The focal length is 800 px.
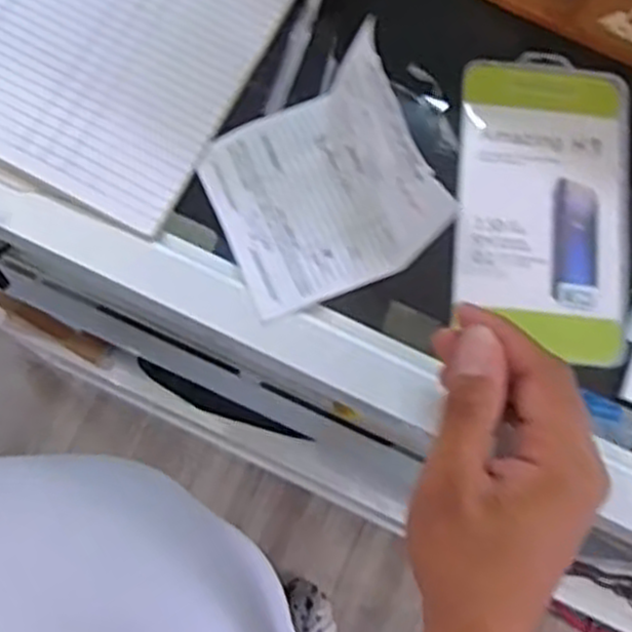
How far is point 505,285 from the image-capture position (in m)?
0.429

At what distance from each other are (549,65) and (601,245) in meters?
0.108

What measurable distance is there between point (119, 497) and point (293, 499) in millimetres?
1038

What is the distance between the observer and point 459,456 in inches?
12.87

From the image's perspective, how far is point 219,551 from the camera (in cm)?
43.6

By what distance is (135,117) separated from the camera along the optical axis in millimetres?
434

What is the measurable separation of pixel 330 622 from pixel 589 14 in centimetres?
114.1

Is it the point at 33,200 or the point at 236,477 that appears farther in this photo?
the point at 236,477

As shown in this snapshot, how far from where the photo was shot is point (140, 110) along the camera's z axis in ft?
1.430

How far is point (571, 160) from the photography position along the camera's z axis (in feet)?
1.467

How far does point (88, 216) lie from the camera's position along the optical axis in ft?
1.386

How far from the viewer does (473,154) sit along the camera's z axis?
1.469 ft

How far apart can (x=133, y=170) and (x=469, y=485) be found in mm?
239

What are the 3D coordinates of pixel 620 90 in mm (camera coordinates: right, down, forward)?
(169, -125, 457)

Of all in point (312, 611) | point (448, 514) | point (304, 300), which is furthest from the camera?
point (312, 611)

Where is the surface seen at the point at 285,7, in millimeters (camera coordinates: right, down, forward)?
(-17, -176, 460)

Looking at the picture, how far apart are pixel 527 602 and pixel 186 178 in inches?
10.53

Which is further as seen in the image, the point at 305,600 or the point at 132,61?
the point at 305,600

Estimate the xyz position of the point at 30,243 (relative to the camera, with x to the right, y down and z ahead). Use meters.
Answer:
(-0.154, -0.039, 0.428)

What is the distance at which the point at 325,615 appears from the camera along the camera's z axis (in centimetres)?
135.5

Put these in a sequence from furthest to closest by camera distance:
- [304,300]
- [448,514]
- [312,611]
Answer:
[312,611], [304,300], [448,514]

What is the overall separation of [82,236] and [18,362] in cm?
111.3
